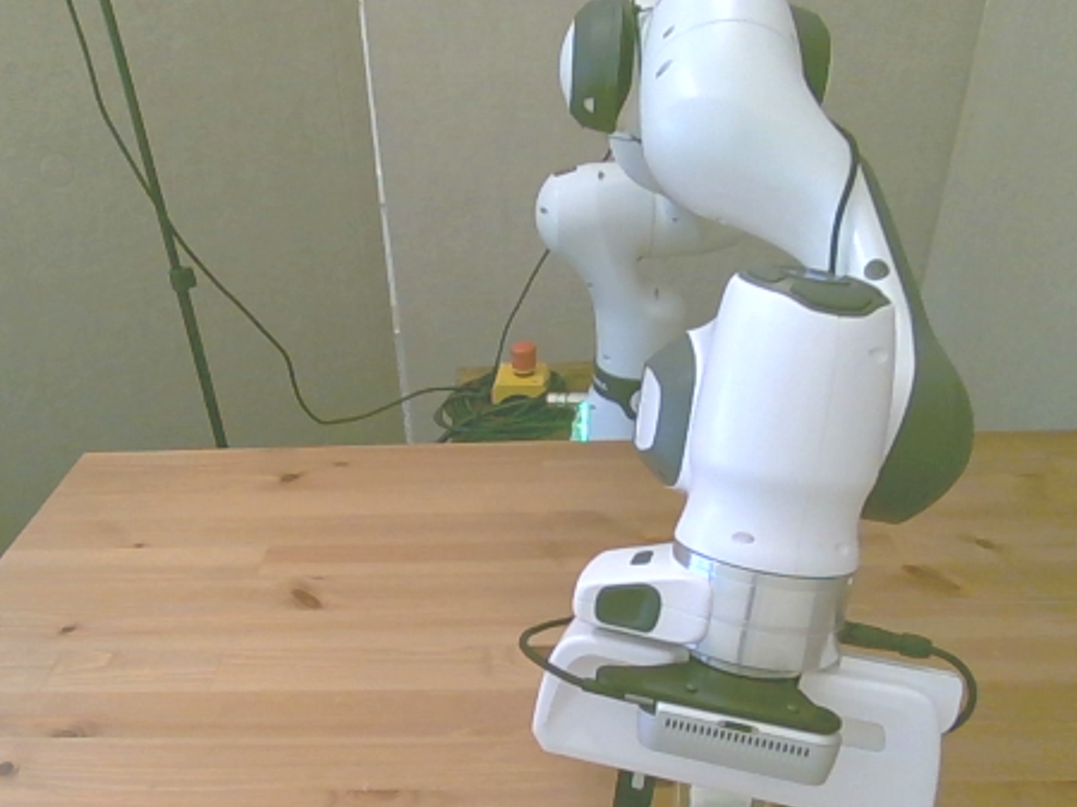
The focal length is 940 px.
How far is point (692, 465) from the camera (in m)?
0.442
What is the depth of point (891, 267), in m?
0.549
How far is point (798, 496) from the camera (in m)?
0.408
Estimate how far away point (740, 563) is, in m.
0.428
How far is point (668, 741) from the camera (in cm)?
47.3
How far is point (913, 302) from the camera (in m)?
0.540
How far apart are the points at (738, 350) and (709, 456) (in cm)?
4.8
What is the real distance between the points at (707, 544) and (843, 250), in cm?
24.4
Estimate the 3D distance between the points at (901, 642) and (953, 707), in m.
0.040
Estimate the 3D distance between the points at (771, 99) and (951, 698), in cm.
36.6
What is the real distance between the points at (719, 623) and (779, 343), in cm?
12.8
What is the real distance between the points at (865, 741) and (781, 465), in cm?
14.7
